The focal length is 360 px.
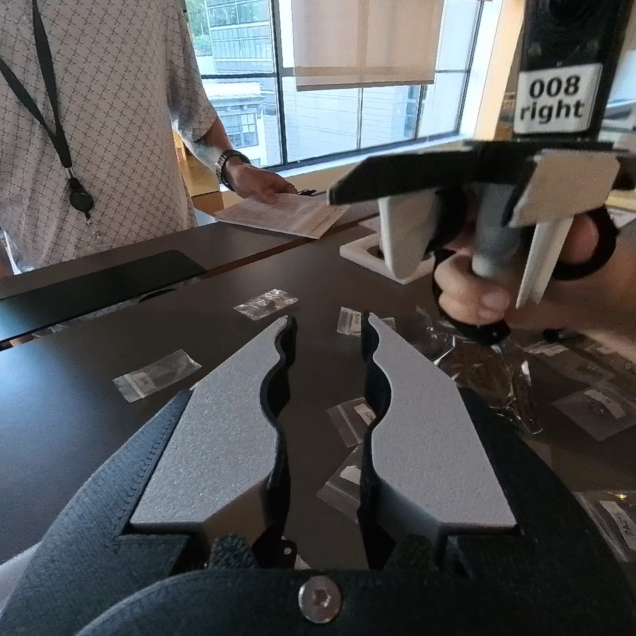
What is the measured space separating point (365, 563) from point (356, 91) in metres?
5.147

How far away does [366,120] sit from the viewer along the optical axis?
188.43 inches

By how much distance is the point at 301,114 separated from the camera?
4145mm

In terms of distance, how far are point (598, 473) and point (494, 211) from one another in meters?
0.184

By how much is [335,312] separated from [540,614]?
0.347 meters

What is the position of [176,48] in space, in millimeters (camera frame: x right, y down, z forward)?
(-240, -455, 670)

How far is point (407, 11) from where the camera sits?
169.20 inches

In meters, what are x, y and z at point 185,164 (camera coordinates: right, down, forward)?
(-0.988, -1.131, 2.858)

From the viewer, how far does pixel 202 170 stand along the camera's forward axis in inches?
116.78

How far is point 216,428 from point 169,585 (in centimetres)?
3.5

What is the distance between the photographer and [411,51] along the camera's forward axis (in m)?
4.571

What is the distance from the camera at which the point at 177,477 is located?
7.0 centimetres

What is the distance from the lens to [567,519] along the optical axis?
59 mm

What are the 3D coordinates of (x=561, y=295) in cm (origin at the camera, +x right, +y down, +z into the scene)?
(14.0, -1.1, 20.1)

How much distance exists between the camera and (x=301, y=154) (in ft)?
14.255

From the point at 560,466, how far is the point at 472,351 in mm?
106

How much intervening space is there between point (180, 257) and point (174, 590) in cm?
51.3

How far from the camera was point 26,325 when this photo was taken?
381 millimetres
